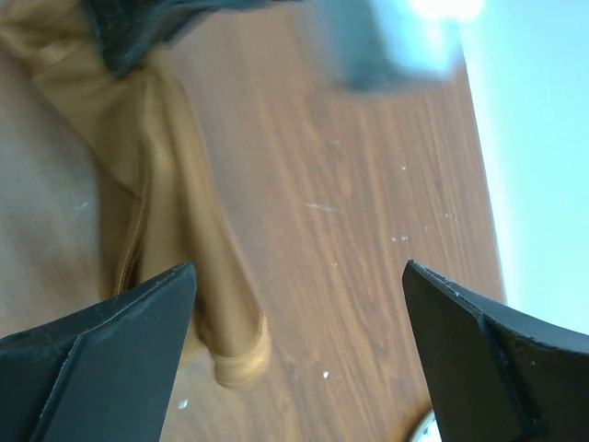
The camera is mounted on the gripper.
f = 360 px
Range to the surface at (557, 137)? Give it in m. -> roughly 0.511 meters
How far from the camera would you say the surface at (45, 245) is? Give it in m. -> roughly 0.201 meters
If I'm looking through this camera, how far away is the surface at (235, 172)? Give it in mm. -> roughly 280 millimeters
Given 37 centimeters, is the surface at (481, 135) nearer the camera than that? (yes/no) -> no
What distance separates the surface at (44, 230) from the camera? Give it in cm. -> roughly 20.1 centimeters
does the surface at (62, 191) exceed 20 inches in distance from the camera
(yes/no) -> no
